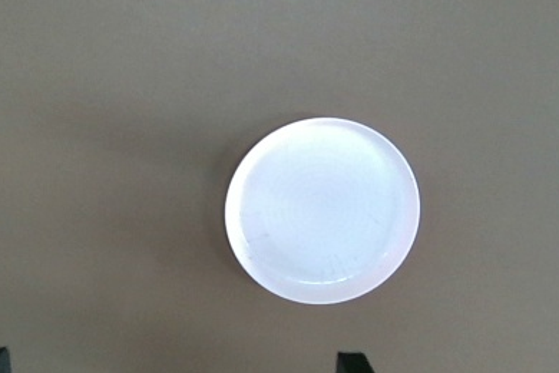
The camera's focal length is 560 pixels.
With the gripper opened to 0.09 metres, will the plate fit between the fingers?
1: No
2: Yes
1
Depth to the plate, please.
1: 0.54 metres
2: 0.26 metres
1
